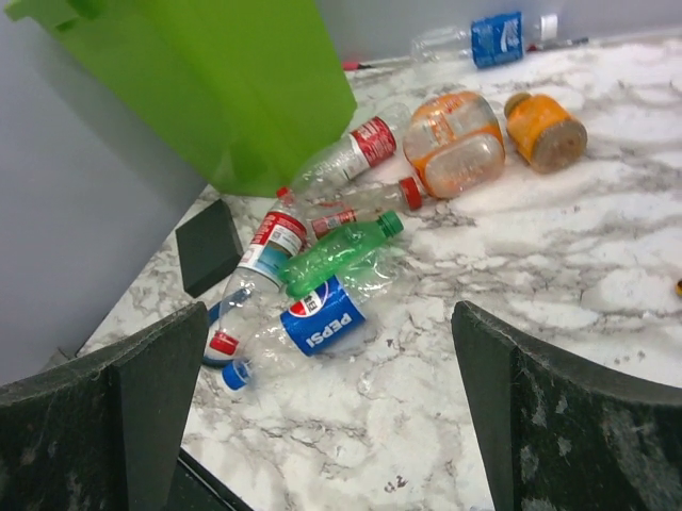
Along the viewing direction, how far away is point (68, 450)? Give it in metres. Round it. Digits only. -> 0.08
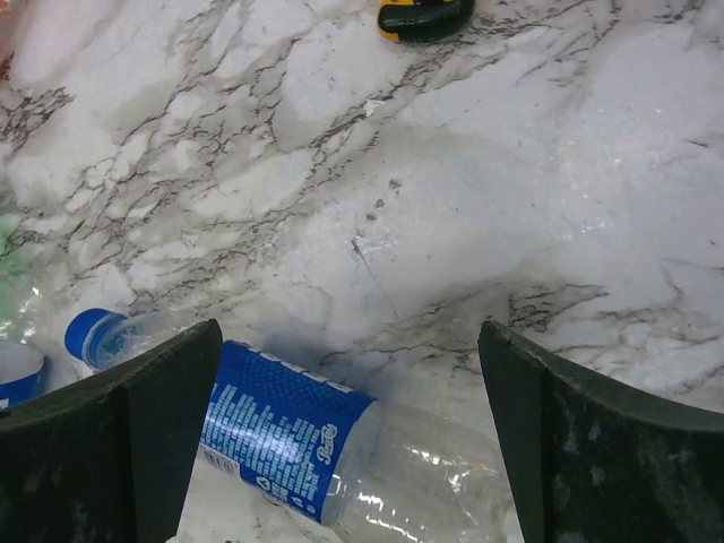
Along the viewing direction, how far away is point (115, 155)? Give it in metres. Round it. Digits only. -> 0.26
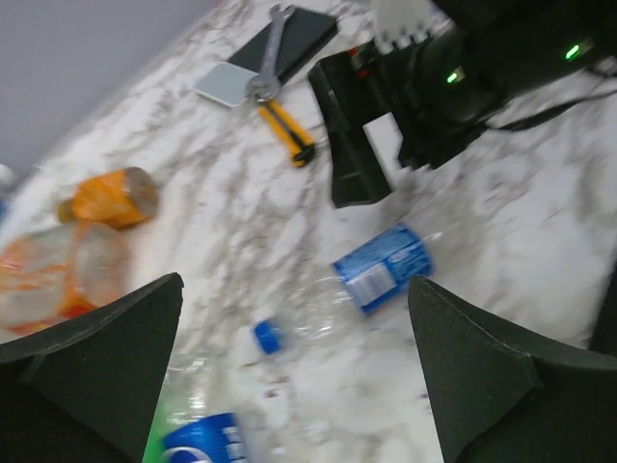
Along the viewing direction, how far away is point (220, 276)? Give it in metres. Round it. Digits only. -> 0.41
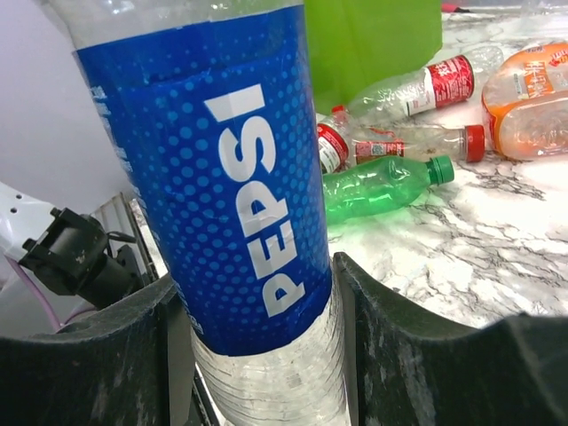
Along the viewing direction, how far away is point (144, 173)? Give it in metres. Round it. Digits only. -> 0.07
